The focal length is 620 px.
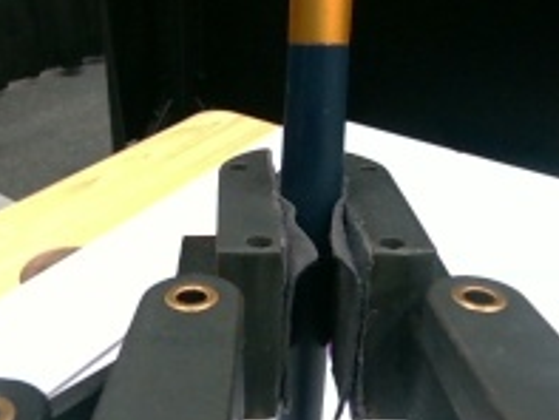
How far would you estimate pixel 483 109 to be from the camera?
2.784ft

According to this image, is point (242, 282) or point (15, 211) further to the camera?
point (15, 211)

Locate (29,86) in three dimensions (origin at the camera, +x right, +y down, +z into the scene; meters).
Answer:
(-0.982, -0.484, 2.393)

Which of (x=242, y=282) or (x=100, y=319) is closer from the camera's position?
(x=242, y=282)

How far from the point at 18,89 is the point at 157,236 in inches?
89.74

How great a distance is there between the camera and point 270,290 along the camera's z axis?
79mm

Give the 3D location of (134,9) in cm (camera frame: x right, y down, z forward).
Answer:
(-30.2, -41.5, 128.1)

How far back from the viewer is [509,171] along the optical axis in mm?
437

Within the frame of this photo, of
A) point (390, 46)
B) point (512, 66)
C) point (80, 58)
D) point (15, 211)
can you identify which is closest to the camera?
point (15, 211)

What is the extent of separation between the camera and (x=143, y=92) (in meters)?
1.388

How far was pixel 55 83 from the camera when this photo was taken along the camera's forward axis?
244.5 cm

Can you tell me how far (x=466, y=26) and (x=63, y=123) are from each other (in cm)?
161.7

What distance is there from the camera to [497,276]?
1.093 feet

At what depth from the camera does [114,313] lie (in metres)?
0.290

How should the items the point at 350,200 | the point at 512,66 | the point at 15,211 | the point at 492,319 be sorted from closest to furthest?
the point at 492,319 → the point at 350,200 → the point at 15,211 → the point at 512,66

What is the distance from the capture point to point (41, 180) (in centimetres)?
174.9

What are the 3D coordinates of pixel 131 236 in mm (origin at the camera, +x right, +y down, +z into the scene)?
(-84, 15, 346)

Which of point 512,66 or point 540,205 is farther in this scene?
point 512,66

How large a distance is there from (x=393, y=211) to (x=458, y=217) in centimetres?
30.8

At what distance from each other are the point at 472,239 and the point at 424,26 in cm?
57.5

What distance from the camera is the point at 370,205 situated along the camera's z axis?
3.68 inches

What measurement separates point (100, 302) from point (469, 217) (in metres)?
0.227

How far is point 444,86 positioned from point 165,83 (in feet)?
2.133
